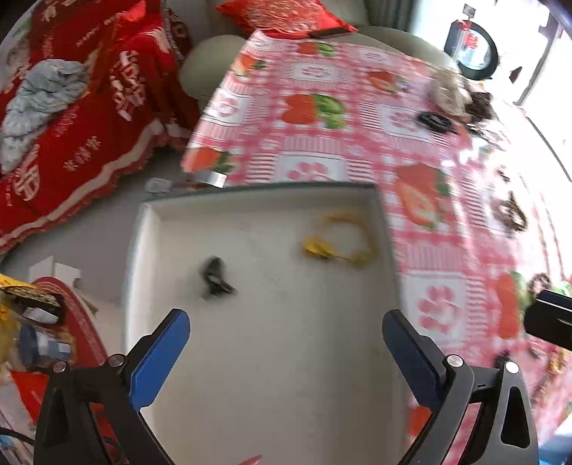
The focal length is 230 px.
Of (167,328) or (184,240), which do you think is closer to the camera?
(167,328)

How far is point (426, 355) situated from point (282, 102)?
321mm

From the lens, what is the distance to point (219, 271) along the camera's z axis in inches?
7.24

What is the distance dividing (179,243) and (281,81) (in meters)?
0.287

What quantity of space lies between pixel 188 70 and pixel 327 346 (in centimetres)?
70.9

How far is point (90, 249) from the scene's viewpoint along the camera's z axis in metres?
0.805

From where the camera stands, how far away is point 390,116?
0.898 feet

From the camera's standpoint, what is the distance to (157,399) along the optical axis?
14.2 centimetres

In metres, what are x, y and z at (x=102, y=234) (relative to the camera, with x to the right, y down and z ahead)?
(-0.839, -0.001, 0.828)

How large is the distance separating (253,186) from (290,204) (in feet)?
0.118

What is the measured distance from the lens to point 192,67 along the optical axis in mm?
500

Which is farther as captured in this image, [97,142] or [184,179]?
[97,142]

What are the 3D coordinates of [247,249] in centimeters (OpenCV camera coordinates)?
(-3.2, 1.4, 19.5)

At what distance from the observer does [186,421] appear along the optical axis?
13.4 cm

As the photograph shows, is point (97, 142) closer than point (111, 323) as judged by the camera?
No

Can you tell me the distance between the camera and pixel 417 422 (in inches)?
5.00

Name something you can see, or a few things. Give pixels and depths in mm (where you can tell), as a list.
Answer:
- red-covered sofa (75, 118)
- small black clip (216, 276): 178 mm
- yellow bracelet (338, 243)
- shallow white box (384, 227): 174 mm

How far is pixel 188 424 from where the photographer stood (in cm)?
13.2
